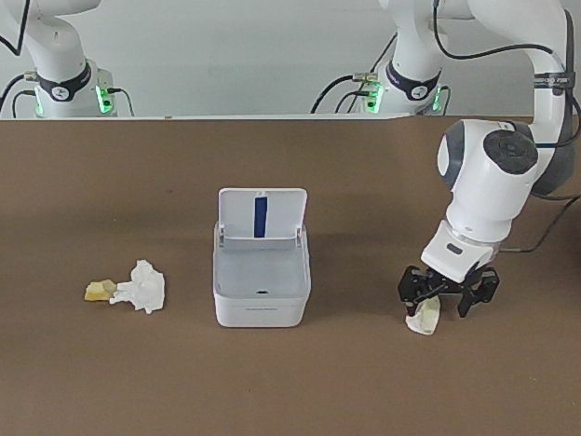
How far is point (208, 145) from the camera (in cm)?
120.3
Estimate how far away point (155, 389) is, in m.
0.893
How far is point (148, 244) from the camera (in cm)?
105.1
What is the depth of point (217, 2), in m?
1.710
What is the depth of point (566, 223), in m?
1.092
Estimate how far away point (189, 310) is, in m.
0.970
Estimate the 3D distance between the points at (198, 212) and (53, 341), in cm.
35.0
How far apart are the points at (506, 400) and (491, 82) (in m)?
1.442
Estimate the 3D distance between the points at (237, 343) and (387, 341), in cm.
24.8
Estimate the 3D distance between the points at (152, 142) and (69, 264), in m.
0.330
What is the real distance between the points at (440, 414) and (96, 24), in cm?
148.2
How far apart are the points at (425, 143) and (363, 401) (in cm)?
58.2
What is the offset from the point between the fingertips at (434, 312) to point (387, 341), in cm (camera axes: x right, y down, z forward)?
-8.1, 4.6, -1.1
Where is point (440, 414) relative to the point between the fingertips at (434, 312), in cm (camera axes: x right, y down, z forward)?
-1.7, 14.4, -8.0
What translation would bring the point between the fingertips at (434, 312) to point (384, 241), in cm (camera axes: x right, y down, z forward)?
-5.8, -11.6, 10.7
